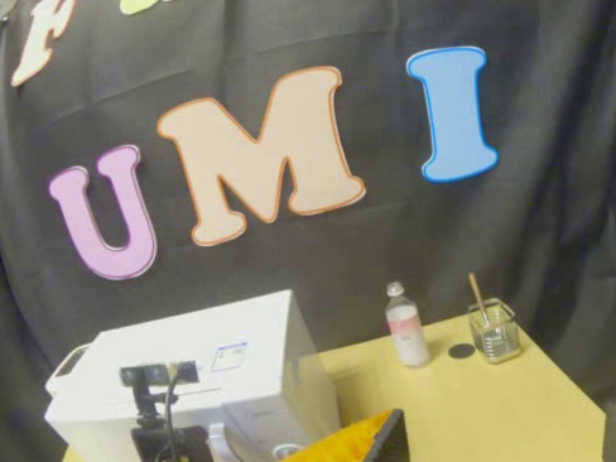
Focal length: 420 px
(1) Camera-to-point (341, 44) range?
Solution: Approx. 71.5 centimeters.
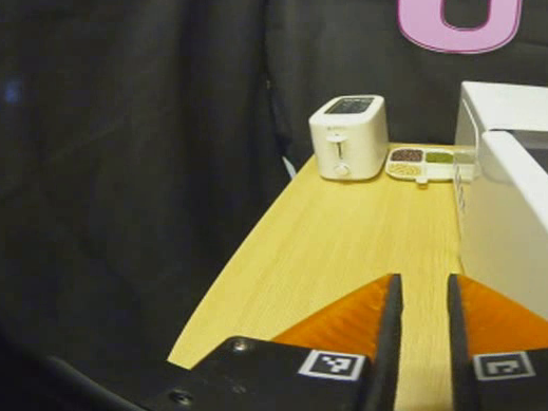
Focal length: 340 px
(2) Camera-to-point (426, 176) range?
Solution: Approx. 59.7 centimeters.
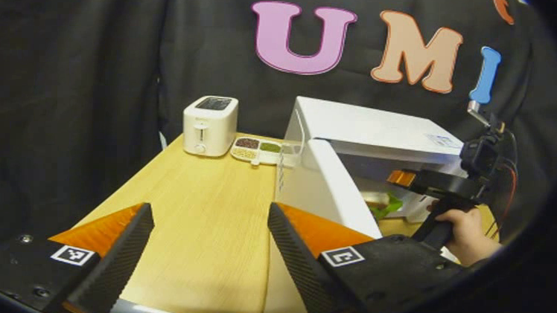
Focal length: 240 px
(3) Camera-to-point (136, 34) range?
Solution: Approx. 51.1 centimeters.
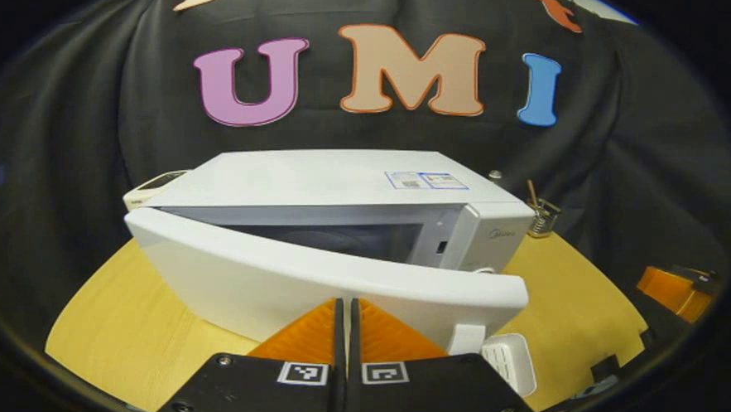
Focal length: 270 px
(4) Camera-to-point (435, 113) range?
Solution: Approx. 58.1 centimeters.
